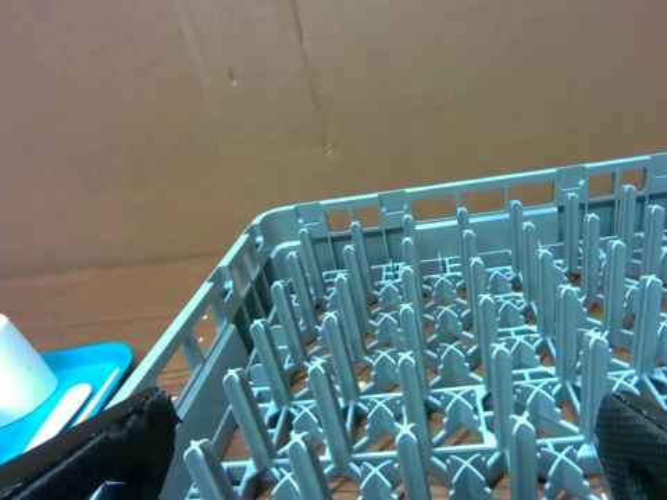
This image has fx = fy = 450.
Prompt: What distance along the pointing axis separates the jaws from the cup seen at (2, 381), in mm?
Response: About 227 millimetres, forward only.

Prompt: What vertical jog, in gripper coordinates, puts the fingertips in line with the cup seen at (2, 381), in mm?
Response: It's 192 millimetres down in the gripper's frame.

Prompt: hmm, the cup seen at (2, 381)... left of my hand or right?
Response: From what I can see, left.

